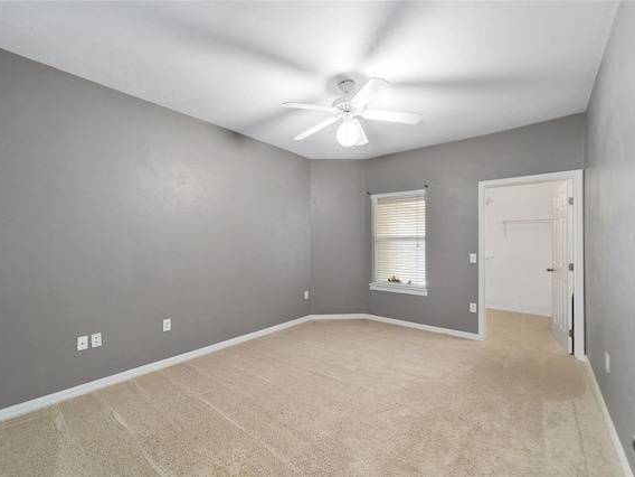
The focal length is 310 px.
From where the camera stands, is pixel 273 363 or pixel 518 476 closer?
pixel 518 476

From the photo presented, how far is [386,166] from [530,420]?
3.63 metres

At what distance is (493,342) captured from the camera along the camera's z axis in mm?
3965

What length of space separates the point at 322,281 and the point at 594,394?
3361 millimetres

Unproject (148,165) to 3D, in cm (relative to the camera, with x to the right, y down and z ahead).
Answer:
(-168, -73, 309)

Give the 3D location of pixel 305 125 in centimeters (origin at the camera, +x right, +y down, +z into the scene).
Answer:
(-14, -133, 369)

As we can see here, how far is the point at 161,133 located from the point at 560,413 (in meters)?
4.22

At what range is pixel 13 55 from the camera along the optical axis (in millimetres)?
2302

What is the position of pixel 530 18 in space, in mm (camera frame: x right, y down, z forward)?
(1312, -1355, 1940)

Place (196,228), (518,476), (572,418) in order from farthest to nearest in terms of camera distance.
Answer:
(196,228)
(572,418)
(518,476)

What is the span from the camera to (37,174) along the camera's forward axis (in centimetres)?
242

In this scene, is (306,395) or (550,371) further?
(550,371)

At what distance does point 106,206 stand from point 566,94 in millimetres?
4353

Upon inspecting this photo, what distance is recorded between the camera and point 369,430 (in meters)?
2.12

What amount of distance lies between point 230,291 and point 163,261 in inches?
36.5

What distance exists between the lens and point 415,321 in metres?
4.59

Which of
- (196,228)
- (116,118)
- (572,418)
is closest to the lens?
(572,418)

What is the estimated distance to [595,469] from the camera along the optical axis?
177 centimetres

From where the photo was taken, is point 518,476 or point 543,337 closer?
point 518,476

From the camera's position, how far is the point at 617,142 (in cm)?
197

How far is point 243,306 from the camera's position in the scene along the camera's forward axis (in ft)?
13.1

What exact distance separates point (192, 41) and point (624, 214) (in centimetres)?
293

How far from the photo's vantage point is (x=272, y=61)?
239 cm
